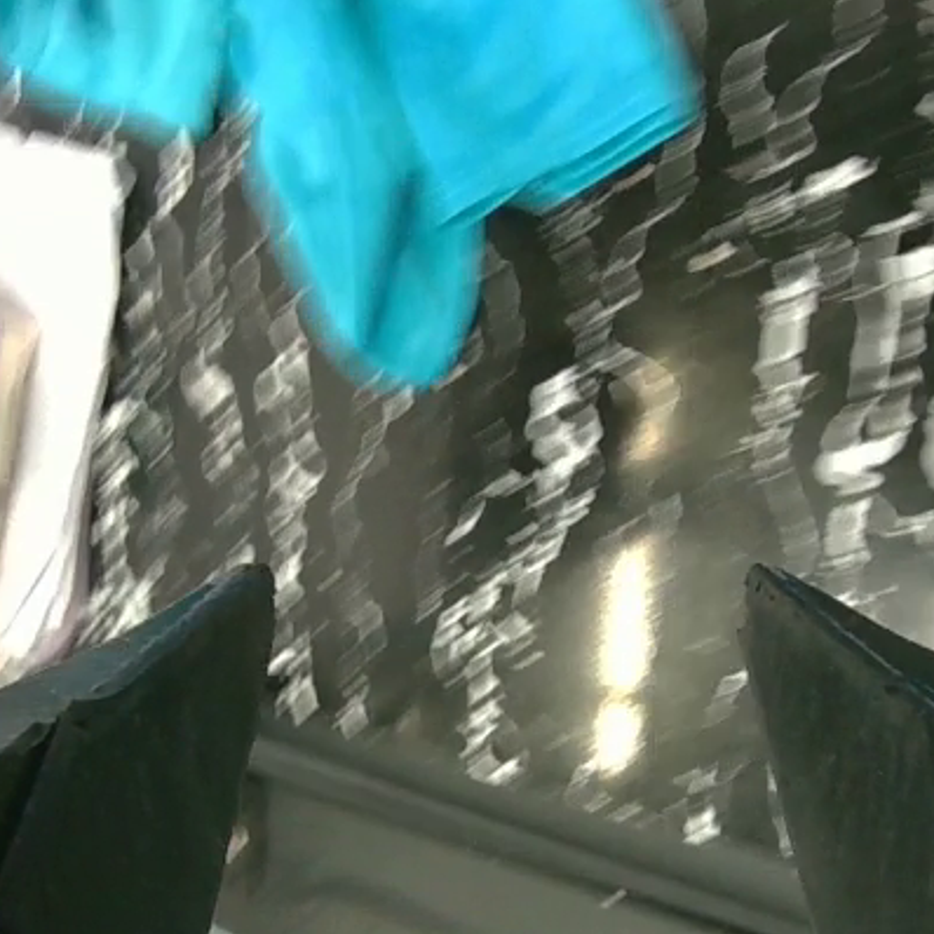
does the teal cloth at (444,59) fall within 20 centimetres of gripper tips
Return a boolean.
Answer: False
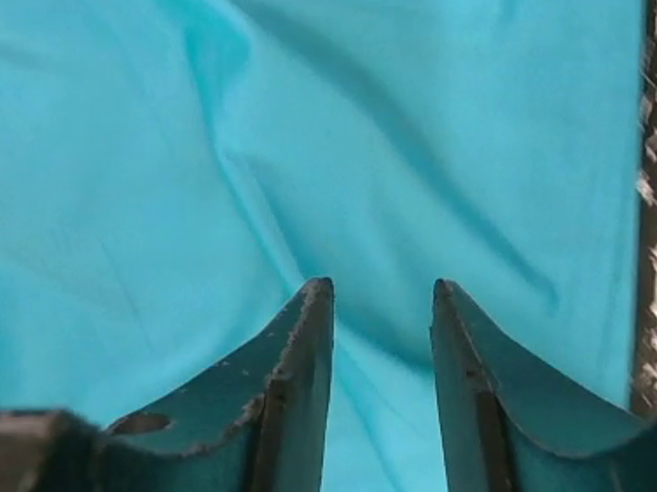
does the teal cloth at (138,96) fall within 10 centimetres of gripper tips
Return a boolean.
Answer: False
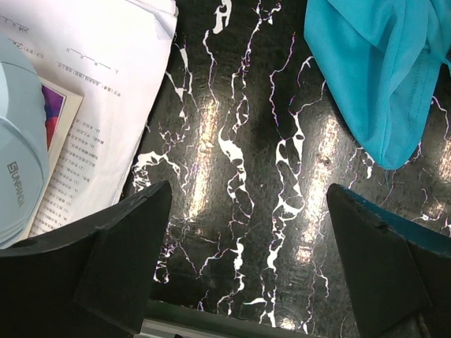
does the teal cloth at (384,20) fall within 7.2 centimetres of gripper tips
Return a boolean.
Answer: False
